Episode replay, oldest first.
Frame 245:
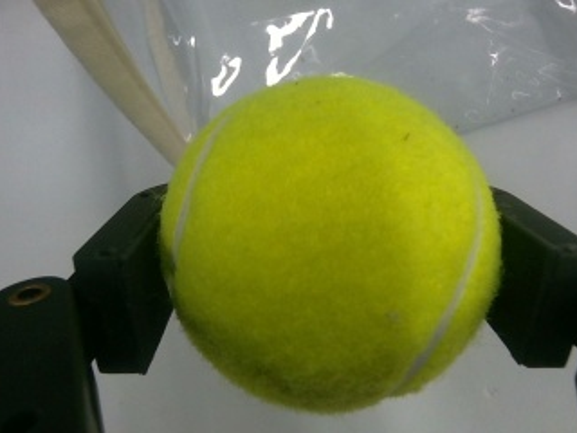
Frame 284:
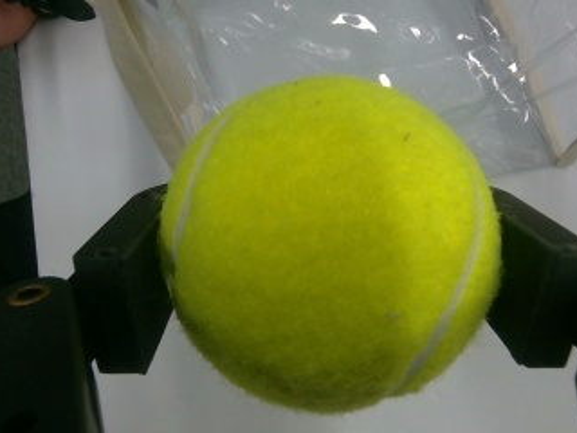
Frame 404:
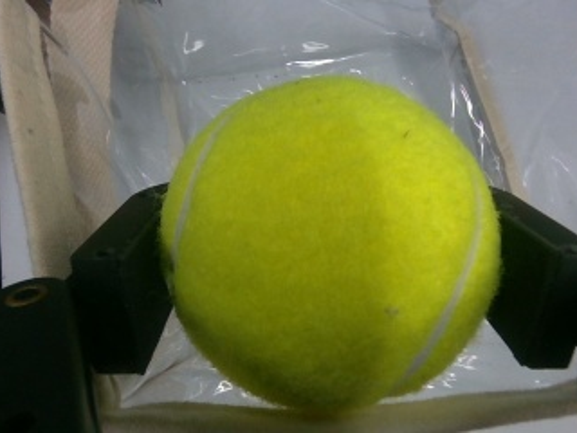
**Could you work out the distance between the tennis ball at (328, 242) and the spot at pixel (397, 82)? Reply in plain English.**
The 3D distance between the tennis ball at (328, 242) and the spot at pixel (397, 82) comes to 282 mm.

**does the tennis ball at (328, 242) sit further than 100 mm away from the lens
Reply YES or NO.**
NO.

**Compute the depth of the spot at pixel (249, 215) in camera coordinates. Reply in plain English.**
The spot at pixel (249, 215) has a depth from the camera of 71 mm.

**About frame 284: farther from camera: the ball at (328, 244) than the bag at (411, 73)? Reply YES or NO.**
NO.

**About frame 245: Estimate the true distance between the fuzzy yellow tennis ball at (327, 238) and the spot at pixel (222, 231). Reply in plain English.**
Between the fuzzy yellow tennis ball at (327, 238) and the spot at pixel (222, 231), the distance is 19 mm.

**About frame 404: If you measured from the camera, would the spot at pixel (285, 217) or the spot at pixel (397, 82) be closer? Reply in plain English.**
Out of the spot at pixel (285, 217) and the spot at pixel (397, 82), closest to the camera is the spot at pixel (285, 217).

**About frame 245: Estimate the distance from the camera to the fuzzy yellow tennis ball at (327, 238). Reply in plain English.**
Seen from the camera, the fuzzy yellow tennis ball at (327, 238) lies at a depth of 68 mm.

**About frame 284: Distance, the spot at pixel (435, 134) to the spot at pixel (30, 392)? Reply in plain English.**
The 3D distance between the spot at pixel (435, 134) and the spot at pixel (30, 392) comes to 80 mm.

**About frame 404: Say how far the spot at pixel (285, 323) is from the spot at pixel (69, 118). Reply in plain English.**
The straight-line distance between the spot at pixel (285, 323) and the spot at pixel (69, 118) is 96 mm.

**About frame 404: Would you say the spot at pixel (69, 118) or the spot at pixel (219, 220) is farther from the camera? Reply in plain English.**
When the spot at pixel (69, 118) and the spot at pixel (219, 220) are compared by camera distance, the farther is the spot at pixel (69, 118).

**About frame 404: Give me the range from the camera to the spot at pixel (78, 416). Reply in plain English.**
The range from the camera to the spot at pixel (78, 416) is 49 mm.

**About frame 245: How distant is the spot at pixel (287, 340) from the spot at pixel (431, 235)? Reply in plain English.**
The estimated distance from the spot at pixel (287, 340) to the spot at pixel (431, 235) is 31 mm.

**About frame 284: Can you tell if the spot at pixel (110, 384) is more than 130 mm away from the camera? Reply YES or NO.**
YES.

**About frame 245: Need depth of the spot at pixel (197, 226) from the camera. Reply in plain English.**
The range from the camera to the spot at pixel (197, 226) is 74 mm.

